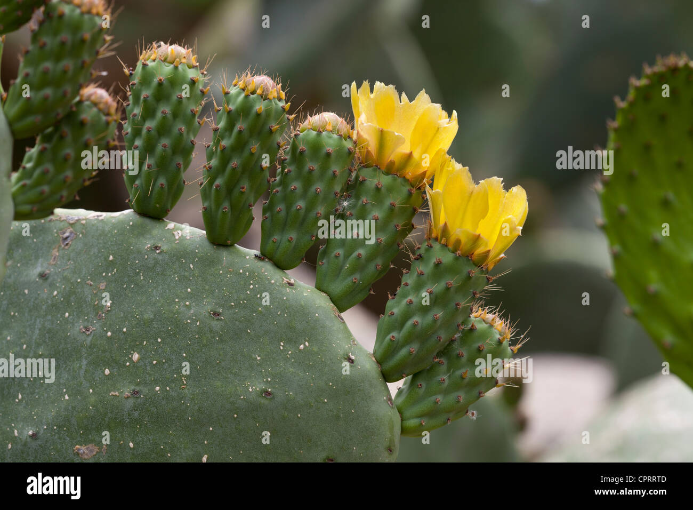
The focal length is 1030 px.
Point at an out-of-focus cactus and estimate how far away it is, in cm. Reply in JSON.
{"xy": [66, 156], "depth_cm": 41.3}
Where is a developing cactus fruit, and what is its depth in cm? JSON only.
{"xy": [384, 188], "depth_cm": 41.7}
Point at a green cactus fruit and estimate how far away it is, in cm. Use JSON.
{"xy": [161, 126], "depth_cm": 41.0}
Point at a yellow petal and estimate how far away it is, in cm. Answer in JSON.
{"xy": [493, 209], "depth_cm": 42.0}
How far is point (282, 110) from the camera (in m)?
0.415
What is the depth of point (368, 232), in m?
0.416
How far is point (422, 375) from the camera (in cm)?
42.5
